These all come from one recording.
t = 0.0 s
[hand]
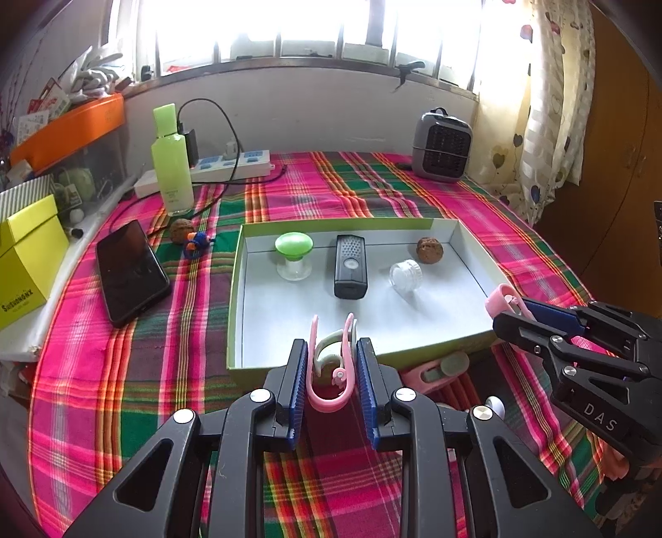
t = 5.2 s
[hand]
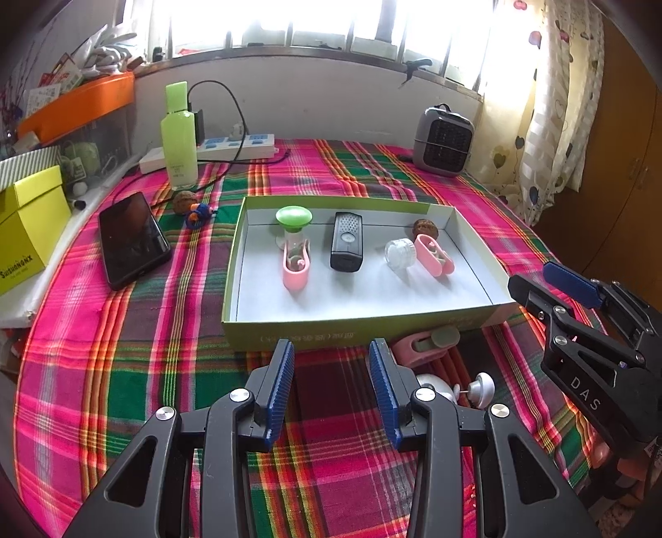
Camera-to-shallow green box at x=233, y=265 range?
~17.5 centimeters.
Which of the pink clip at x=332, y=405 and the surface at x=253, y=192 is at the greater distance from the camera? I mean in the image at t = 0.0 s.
The surface at x=253, y=192.
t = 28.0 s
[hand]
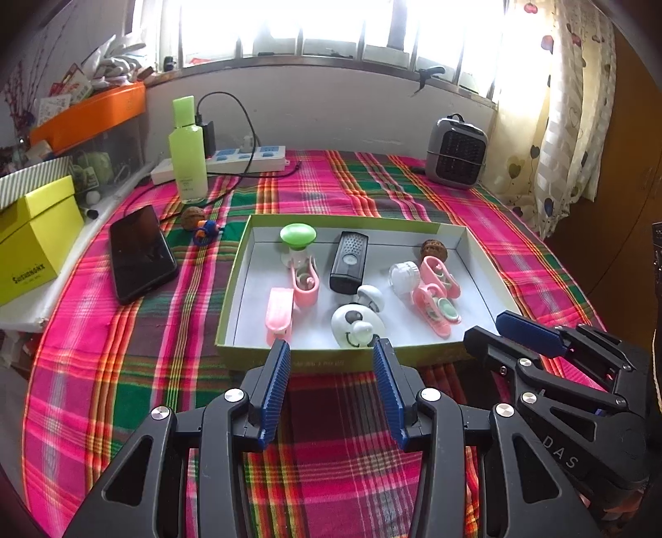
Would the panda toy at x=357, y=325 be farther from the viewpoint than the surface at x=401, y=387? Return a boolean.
True
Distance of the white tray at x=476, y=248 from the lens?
~24.6 centimeters.
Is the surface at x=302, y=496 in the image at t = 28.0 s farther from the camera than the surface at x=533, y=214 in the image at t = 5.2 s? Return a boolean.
False
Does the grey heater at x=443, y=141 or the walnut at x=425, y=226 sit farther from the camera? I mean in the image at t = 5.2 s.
The grey heater.
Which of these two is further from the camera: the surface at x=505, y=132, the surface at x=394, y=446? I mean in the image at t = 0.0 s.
The surface at x=505, y=132.
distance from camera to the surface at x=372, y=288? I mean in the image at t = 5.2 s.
~21.6 centimeters.
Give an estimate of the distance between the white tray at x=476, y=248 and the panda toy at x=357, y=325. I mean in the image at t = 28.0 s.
~17.3 centimeters.
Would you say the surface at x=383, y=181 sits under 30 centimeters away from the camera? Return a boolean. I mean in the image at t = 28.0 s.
False
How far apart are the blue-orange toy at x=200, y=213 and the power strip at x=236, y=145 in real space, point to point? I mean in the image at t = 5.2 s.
~21.0 centimeters.
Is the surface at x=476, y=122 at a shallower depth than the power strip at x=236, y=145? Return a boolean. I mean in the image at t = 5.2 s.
False
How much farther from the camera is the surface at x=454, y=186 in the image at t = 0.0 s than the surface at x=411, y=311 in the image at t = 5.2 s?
24.1 centimeters.
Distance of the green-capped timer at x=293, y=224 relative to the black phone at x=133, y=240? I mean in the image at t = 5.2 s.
~17.7 centimeters.
